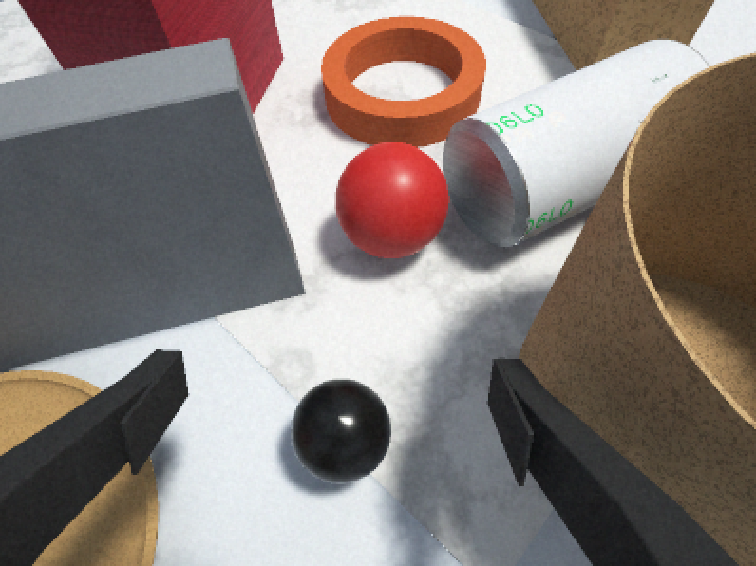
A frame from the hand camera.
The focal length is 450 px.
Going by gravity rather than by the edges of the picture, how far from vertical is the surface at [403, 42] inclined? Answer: ~0 degrees.
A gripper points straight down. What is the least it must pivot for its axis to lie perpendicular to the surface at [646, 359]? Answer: ~89 degrees.
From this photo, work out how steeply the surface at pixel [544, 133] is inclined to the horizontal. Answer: ~18 degrees.
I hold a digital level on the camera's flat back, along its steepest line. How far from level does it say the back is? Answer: ~31 degrees.
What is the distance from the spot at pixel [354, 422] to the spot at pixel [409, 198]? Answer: ~10 cm.
